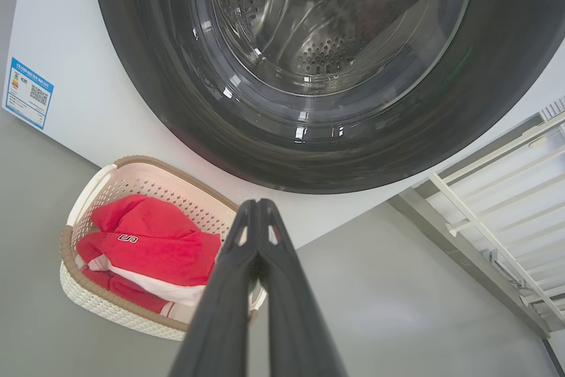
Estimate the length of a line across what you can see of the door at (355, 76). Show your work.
Physical size ≈ 43.6 cm
Endpoints: (129, 76), (538, 76)
Size in the image = 538 - 129 = 409 px
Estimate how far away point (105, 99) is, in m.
0.417
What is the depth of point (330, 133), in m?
0.387
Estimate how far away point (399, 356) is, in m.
0.782
